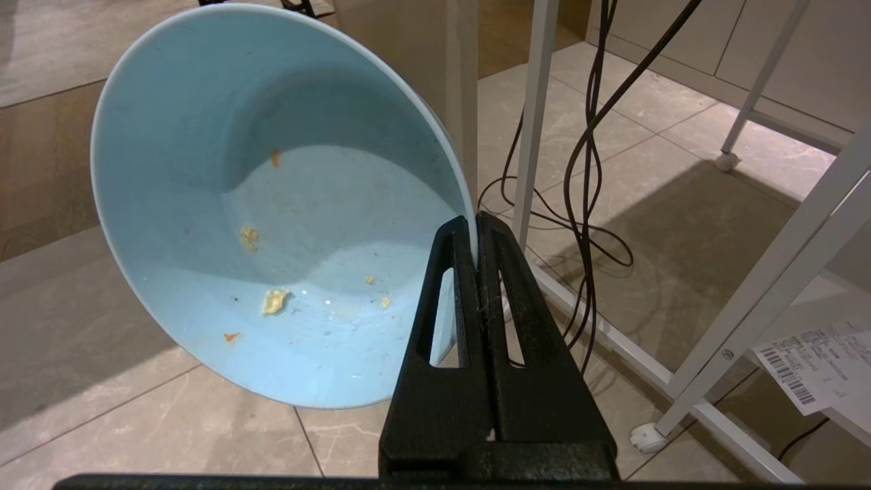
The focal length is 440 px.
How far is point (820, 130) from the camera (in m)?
1.172
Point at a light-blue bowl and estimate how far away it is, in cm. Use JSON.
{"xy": [243, 82], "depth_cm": 14.5}
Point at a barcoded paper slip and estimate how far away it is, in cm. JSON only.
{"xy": [818, 359], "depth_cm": 48.2}
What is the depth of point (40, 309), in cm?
100.3
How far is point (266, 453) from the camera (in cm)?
75.2
